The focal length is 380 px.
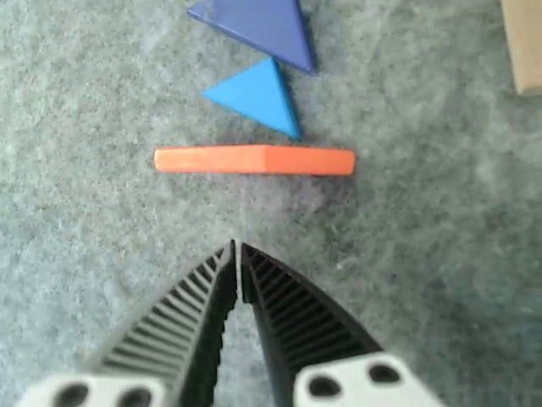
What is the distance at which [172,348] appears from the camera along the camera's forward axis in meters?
0.087

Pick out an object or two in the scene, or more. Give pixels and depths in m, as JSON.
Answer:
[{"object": "purple triangle", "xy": [258, 23], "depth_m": 0.166}, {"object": "tray", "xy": [525, 42], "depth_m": 0.127}, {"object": "light blue triangle", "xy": [255, 93], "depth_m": 0.166}]

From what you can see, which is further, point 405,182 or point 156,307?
point 405,182

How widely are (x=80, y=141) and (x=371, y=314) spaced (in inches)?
6.91

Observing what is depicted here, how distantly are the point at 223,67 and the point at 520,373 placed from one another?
17.4 centimetres

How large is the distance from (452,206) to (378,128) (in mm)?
42

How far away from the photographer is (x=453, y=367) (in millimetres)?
143

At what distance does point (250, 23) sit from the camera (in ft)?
0.551

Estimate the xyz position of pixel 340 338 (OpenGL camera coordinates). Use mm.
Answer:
(16, -31, -89)

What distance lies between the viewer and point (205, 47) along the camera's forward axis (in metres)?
0.187

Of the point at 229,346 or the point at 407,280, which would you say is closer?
the point at 407,280

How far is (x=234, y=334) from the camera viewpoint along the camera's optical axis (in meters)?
0.177

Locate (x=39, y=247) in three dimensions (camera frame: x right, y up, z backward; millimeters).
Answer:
(-133, -23, -221)

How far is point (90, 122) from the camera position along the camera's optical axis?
21.0cm

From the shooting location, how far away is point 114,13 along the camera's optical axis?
0.205 metres

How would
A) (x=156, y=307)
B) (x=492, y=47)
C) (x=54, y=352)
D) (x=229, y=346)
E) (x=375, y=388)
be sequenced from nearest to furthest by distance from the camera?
(x=375, y=388)
(x=156, y=307)
(x=492, y=47)
(x=229, y=346)
(x=54, y=352)

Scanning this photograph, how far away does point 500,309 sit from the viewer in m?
0.138
